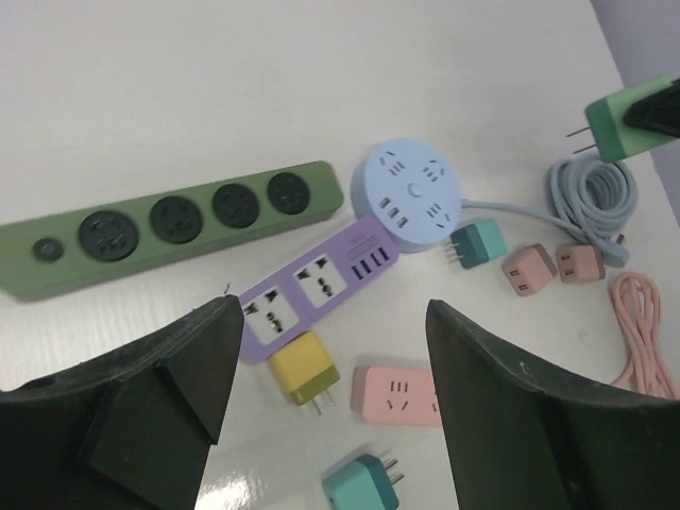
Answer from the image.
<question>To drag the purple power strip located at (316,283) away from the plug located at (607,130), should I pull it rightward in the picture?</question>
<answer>No</answer>
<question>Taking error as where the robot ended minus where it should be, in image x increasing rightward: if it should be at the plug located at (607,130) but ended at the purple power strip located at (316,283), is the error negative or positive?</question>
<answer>Negative</answer>
